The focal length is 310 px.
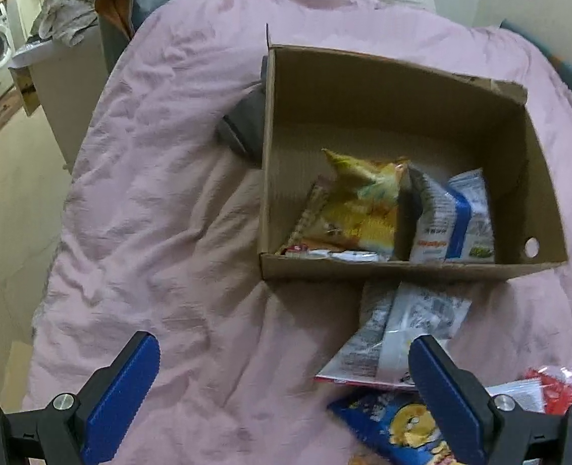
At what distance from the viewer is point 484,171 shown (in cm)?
33.4

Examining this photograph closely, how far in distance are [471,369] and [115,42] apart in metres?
0.631

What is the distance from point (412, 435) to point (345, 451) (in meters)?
0.050

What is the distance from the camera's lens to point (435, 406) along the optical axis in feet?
0.253

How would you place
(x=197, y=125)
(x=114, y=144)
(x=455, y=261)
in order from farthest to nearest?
1. (x=197, y=125)
2. (x=114, y=144)
3. (x=455, y=261)

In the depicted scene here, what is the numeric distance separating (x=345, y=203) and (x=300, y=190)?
0.218 feet

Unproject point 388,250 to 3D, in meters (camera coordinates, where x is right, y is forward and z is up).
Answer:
(0.095, 0.277, -0.016)

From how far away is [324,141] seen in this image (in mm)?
327

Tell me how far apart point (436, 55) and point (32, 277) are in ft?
4.440

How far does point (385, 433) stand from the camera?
6.60 inches

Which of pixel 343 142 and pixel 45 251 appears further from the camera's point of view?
pixel 45 251

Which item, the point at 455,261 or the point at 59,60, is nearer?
the point at 455,261

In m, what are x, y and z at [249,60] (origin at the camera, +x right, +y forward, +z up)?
(-0.059, 0.462, 0.287)

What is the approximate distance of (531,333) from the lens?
0.790ft

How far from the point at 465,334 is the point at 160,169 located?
1.173ft

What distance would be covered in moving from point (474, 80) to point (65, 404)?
513 millimetres

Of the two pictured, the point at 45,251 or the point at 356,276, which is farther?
the point at 45,251

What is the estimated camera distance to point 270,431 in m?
0.183

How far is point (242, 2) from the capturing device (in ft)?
1.957

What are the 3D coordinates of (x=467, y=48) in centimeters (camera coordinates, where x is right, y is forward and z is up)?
(60.7, 78.0, 62.7)

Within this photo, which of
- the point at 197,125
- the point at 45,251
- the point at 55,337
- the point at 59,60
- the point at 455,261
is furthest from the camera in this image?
the point at 45,251

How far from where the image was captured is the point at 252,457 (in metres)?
0.170

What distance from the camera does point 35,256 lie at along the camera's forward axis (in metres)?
0.784
